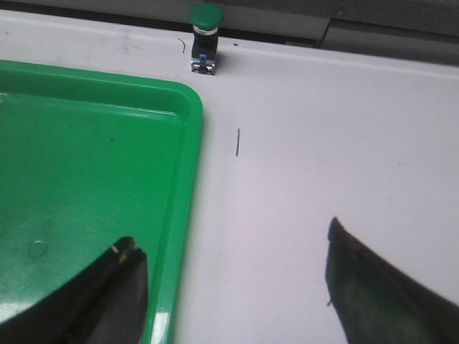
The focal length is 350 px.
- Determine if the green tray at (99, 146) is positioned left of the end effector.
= yes
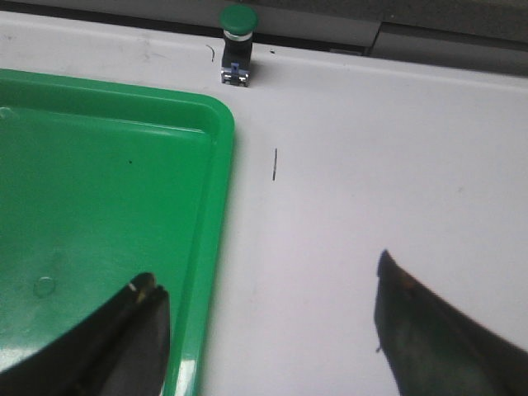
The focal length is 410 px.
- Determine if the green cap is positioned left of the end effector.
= yes
